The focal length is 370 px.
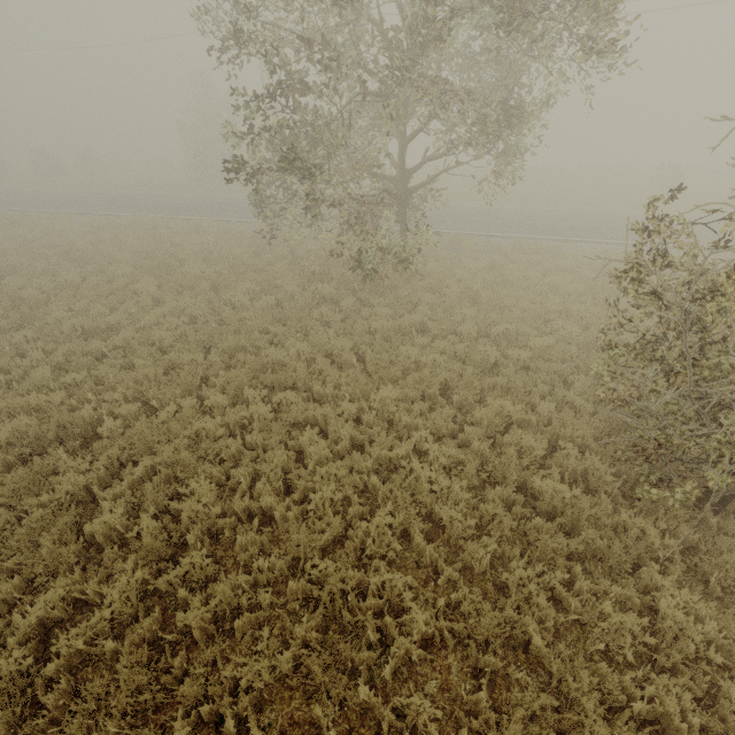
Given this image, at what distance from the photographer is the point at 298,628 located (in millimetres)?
3947

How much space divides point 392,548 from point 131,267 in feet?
45.1

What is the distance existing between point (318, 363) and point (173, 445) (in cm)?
362

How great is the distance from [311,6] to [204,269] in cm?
868

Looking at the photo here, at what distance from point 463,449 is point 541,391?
2262mm

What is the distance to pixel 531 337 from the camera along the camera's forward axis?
949cm

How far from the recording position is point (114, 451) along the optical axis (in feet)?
20.2

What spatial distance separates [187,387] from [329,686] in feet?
20.1

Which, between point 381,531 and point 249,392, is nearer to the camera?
point 381,531

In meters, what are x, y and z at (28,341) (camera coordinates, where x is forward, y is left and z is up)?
(9.89, 9.13, 0.70)

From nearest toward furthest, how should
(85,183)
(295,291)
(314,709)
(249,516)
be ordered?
(314,709), (249,516), (295,291), (85,183)

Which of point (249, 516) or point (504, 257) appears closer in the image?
point (249, 516)

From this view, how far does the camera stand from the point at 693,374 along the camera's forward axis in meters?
4.42

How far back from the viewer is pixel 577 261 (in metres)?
15.1

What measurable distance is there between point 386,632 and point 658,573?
3.69 m

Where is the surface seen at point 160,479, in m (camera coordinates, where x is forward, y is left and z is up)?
(5.81, 3.28, -1.77)

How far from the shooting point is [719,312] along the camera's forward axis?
14.6 ft

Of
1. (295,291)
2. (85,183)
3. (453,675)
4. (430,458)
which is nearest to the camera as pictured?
(453,675)

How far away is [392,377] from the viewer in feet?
26.2

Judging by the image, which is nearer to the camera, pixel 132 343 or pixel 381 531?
pixel 381 531

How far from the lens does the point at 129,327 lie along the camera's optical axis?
10070 mm

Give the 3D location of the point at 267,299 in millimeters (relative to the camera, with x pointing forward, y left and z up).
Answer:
(10930, 2989, 2032)

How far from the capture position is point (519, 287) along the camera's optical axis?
1246 centimetres
